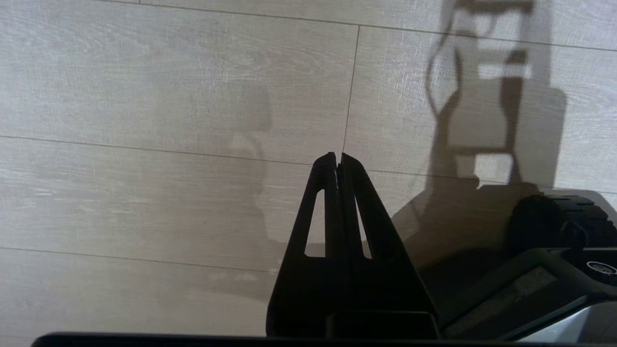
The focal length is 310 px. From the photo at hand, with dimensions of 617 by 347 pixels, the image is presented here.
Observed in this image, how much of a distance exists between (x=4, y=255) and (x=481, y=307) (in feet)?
2.411

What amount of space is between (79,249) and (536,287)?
0.649 metres

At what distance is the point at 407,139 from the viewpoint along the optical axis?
0.455m

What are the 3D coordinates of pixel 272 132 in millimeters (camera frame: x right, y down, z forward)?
(-54, -63, 456)

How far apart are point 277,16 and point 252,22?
0.034 m

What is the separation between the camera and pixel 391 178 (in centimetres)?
47.5

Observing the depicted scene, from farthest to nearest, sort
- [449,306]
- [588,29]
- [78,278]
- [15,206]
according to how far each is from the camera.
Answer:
[78,278] → [15,206] → [588,29] → [449,306]

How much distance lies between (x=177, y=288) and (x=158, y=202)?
166 mm

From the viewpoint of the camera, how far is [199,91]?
440 millimetres

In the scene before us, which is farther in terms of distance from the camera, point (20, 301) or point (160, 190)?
point (20, 301)

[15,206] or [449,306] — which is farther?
[15,206]

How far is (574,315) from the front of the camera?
0.827 feet

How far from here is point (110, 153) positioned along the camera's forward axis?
472mm

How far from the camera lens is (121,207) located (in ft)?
1.643

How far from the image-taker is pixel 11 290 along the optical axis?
55.8cm

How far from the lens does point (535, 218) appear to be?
16.79 inches

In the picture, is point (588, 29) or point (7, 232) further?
point (7, 232)

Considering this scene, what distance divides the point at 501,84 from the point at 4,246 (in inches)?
32.67

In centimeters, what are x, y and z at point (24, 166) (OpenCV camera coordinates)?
(-44.5, -1.5, 48.2)

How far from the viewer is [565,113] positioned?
0.438m

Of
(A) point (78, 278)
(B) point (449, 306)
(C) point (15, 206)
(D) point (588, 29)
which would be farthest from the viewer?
(A) point (78, 278)

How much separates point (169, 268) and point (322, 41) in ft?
1.446

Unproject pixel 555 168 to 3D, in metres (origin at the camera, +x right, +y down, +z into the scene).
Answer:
(0.367, -0.010, 0.465)
